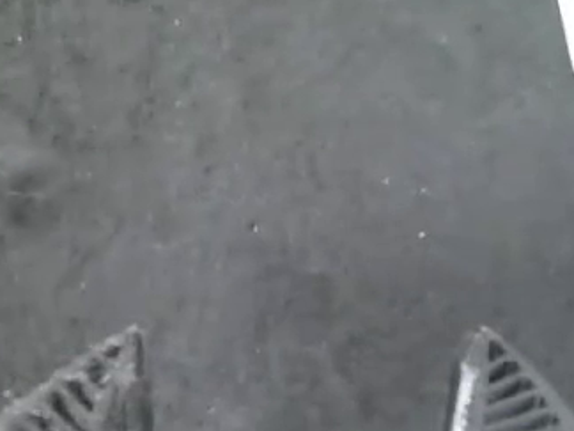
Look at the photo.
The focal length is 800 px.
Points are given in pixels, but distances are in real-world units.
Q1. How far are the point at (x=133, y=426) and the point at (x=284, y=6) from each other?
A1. Best guess: 86 millimetres.

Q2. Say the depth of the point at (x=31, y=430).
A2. I'd estimate 99 millimetres.

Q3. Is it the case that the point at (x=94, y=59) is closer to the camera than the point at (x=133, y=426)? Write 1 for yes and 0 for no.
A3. 0

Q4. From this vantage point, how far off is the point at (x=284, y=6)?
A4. Estimated at 158 millimetres.

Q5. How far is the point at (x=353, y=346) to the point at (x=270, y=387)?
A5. I'd say 17 millimetres.

